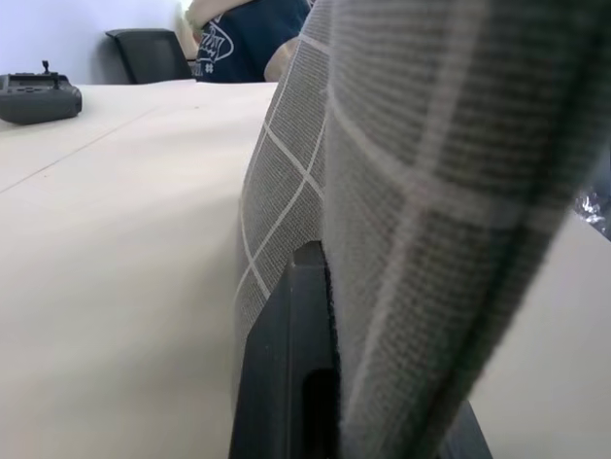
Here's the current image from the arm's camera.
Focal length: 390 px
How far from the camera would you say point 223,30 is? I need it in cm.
94.6 cm
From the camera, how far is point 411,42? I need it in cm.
6.0 cm
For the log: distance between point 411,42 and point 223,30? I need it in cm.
102.5 cm
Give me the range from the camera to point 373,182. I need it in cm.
7.0 cm
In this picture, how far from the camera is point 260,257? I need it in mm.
117 mm
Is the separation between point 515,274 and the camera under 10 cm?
yes
